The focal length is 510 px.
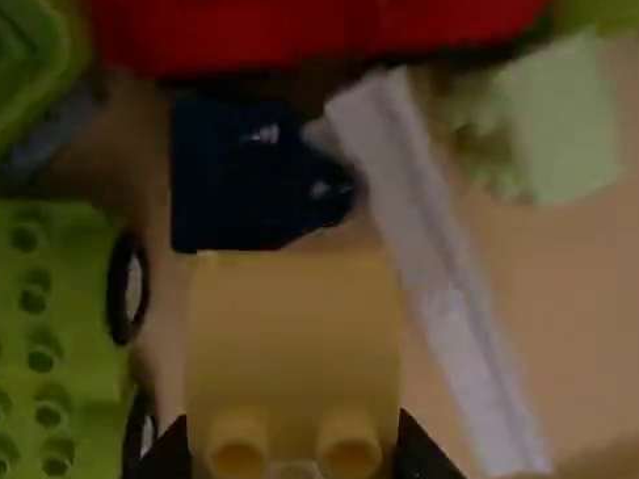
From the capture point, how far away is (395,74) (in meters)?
0.09

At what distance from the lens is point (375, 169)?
0.10m

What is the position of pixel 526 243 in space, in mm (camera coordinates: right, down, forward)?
(58, 1, 145)

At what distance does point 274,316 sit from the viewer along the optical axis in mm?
73

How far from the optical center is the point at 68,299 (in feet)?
0.38

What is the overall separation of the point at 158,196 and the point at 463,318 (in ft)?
0.26

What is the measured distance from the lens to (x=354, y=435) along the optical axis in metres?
0.07

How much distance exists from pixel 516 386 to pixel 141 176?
0.337ft

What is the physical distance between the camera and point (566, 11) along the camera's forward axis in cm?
11.1

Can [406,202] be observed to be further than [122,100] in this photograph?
No

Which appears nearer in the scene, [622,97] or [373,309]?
[373,309]

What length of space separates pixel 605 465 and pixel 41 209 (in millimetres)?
185

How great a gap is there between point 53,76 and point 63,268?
0.05 meters

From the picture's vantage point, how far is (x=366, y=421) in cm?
7.1

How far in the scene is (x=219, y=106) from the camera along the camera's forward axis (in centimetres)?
9.9

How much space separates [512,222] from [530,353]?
0.04 m

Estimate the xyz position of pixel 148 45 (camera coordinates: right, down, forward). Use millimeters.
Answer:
(-33, -37, 97)

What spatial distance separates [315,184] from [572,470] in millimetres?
139

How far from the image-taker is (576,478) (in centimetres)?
17.0

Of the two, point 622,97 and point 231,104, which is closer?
point 231,104

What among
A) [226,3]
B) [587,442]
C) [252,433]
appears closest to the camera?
[252,433]

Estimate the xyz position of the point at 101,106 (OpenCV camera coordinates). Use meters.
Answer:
(-0.053, -0.032, 0.123)

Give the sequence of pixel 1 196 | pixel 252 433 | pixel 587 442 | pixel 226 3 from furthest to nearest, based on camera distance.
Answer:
1. pixel 587 442
2. pixel 1 196
3. pixel 226 3
4. pixel 252 433
